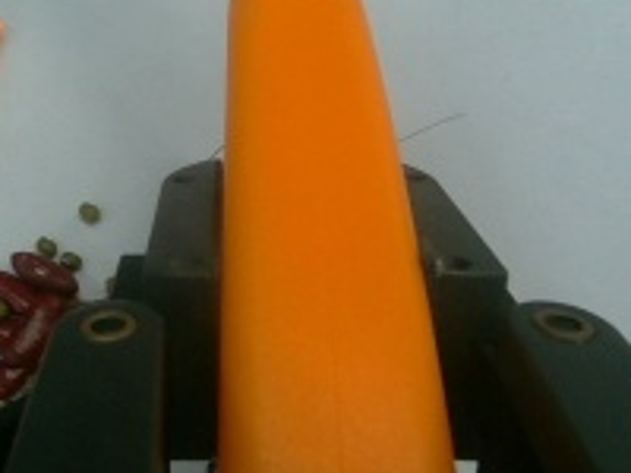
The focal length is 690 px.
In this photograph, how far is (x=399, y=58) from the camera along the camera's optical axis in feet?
0.656

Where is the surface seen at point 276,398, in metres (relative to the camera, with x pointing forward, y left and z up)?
(0.070, 0.004, -0.016)

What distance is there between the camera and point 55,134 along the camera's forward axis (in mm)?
173

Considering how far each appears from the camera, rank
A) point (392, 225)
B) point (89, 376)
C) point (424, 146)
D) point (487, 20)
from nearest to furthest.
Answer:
point (89, 376), point (392, 225), point (424, 146), point (487, 20)

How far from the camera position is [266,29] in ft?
0.342

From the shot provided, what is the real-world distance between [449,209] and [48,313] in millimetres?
93

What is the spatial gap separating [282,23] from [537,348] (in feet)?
0.202

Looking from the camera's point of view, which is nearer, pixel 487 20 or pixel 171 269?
pixel 171 269

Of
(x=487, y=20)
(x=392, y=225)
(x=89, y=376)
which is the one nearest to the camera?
(x=89, y=376)

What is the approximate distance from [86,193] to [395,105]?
0.087m

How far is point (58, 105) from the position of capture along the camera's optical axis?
17.7cm

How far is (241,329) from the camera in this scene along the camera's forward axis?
0.247 ft

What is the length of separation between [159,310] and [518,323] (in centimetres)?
3.9

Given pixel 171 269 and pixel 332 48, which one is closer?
pixel 171 269

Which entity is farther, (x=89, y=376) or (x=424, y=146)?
(x=424, y=146)

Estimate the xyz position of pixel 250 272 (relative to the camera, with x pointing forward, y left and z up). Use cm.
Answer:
(7.9, 0.8, -0.4)

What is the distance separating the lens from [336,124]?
3.61 inches

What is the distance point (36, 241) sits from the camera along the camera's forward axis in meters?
0.158

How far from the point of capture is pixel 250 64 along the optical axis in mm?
99

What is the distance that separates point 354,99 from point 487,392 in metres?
0.041

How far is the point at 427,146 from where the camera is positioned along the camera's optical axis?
0.611ft

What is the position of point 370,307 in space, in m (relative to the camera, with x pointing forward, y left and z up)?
(0.077, -0.006, -0.008)

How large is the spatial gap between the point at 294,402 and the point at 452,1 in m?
0.175
